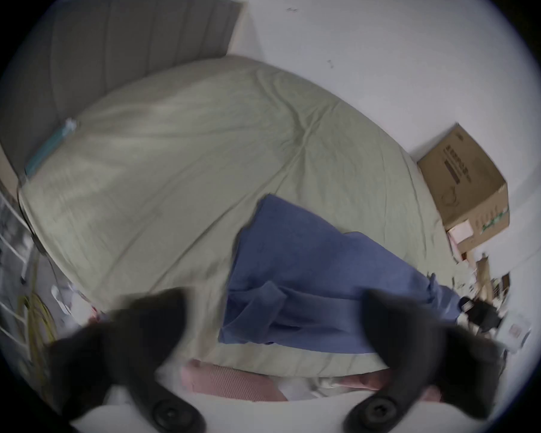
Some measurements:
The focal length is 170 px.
Input: I want to know how far pixel (221, 112) is from the camera.
Output: ~30.6 centimetres
Input: Which sits further from the lens, pixel (399, 155) or pixel (242, 161)?
Output: pixel (399, 155)
Input: So how far is pixel (215, 223) from pixel (234, 78)?
Output: ~53.9 centimetres
Input: What's the spatial distance between pixel (279, 87) and pixel (286, 135)?
Output: ~34.8 centimetres
Input: Estimate the camera's range to pixel (279, 87).
Output: ~51.0 centimetres
Input: What's the camera depth reading for pixel (215, 223)?
Output: ~18.9 centimetres
